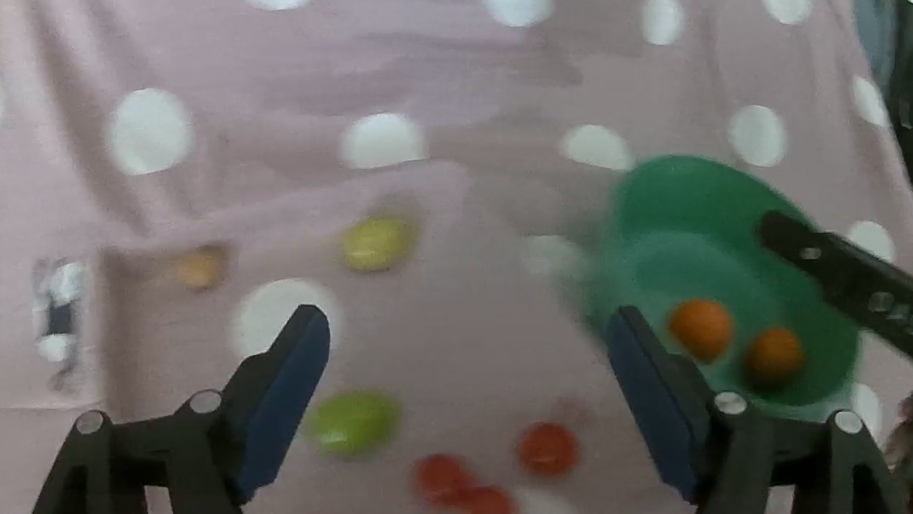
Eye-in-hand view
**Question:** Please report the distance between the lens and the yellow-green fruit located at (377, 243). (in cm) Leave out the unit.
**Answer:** 28.0

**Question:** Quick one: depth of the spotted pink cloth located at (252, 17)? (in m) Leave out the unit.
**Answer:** 0.281

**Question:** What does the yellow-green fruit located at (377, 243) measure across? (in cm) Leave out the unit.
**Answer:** 4.7

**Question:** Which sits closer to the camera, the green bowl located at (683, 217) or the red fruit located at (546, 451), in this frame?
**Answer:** red fruit

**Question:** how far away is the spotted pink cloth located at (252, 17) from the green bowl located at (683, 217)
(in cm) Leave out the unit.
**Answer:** 36.5

